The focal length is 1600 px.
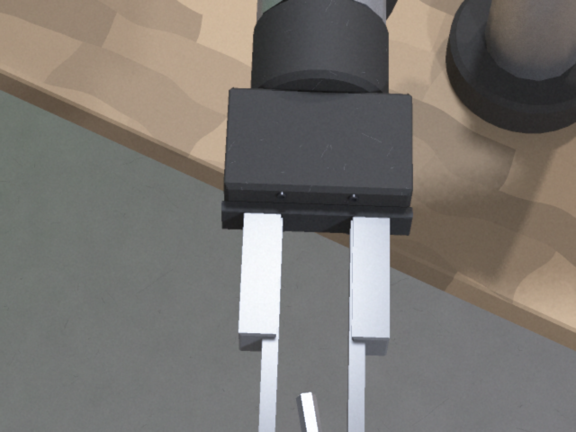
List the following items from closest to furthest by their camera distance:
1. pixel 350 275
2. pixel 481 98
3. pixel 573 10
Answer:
pixel 350 275 < pixel 573 10 < pixel 481 98

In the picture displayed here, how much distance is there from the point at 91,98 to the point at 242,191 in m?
0.38

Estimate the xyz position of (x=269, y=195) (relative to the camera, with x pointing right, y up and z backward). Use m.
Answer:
(-0.009, 0.010, -0.760)

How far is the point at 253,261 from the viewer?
0.75m

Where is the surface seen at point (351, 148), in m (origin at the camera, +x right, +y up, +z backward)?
(0.030, 0.032, -0.764)

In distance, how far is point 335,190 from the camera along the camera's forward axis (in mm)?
755

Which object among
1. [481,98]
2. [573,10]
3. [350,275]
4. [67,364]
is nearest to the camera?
[350,275]

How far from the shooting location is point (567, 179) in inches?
42.91

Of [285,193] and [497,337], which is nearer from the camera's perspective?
[285,193]

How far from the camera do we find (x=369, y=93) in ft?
2.56

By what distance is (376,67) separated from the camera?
0.79 metres

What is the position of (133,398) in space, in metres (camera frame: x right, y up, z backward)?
(-0.161, -0.190, -1.671)

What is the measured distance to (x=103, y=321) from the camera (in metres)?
1.71

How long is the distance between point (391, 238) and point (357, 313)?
1.090 ft

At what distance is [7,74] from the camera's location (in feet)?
3.67

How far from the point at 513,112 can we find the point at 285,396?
2.191 ft

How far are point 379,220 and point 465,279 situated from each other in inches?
12.03

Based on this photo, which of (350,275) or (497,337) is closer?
(350,275)

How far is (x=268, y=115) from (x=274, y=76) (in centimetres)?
2.0

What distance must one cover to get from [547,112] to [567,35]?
0.200 feet

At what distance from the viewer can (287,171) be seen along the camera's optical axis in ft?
2.48

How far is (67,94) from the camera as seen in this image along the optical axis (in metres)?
1.11
